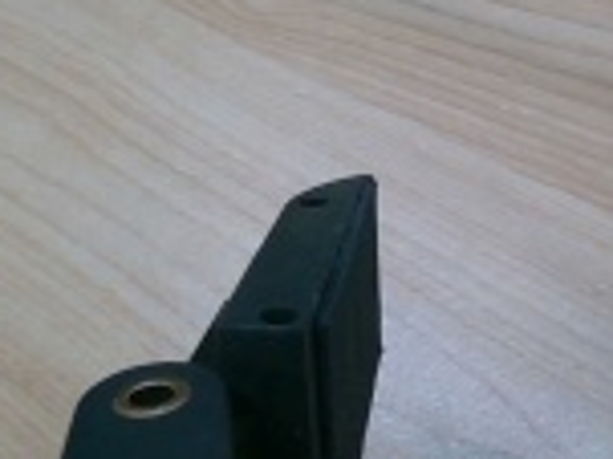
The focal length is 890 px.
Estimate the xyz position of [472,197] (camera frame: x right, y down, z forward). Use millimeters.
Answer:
(31, -6, 160)

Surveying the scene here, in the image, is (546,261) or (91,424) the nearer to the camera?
(91,424)

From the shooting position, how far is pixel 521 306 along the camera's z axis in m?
0.144

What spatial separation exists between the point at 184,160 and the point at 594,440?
9.0 cm

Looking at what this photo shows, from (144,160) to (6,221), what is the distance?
25mm

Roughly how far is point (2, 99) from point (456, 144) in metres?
0.089

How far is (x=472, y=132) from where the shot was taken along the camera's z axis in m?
0.170

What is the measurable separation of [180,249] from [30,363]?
29 mm

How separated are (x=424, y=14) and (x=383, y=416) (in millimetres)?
98

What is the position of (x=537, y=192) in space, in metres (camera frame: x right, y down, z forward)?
(0.043, -0.007, 0.160)

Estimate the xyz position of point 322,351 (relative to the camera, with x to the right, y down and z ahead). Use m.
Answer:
(0.002, 0.010, 0.075)

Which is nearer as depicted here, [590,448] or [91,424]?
[91,424]

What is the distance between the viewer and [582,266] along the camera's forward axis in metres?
0.148

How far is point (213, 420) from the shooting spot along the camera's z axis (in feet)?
0.226

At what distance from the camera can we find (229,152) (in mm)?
172

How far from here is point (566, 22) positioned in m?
0.190

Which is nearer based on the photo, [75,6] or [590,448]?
[590,448]

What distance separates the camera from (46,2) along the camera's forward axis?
20.4cm

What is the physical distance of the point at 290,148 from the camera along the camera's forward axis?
17.1 cm

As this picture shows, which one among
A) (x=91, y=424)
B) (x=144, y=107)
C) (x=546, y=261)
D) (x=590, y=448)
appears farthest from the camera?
(x=144, y=107)

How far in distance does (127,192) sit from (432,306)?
0.060 metres

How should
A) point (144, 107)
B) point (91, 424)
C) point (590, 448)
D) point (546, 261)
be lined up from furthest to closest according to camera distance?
point (144, 107) → point (546, 261) → point (590, 448) → point (91, 424)

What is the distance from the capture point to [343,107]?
0.177 m
